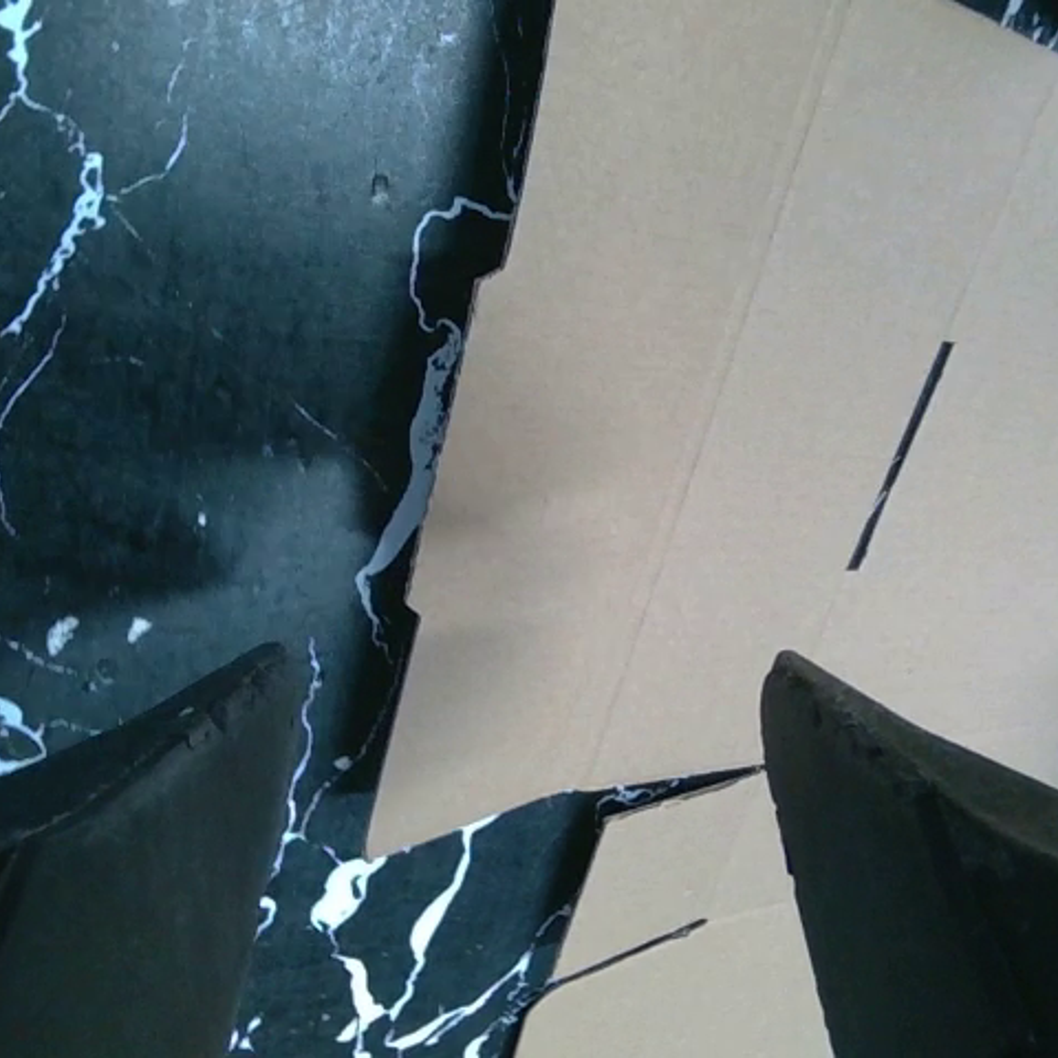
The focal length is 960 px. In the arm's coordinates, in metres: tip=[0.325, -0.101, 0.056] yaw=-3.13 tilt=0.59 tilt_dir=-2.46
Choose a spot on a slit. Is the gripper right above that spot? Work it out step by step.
Slit: pixel (944, 353)
Going straight down, the gripper lands at: (435, 544)
Error right in the picture: about 0.125 m
Error up in the picture: about 0.018 m
Picture right, in the arm's axes = (cos(yaw), sin(yaw)) = (cos(-3.13), sin(-3.13)) = (-1.000, -0.012)
Picture up, in the arm's axes = (-sin(yaw), cos(yaw)) = (0.012, -1.000)
Move = error right * picture right + error up * picture up = 0.125 * (-1.000, -0.012) + 0.018 * (0.012, -1.000) = (-0.125, -0.019) m
New position = tip + move = (0.325, -0.101) + (-0.125, -0.019) = (0.200, -0.120) m
Distance to move = sqrt((-0.125)^2 + (-0.019)^2) = 0.126 m
Lined up (within 0.02 m)? 0.126 >= 0.02, so no
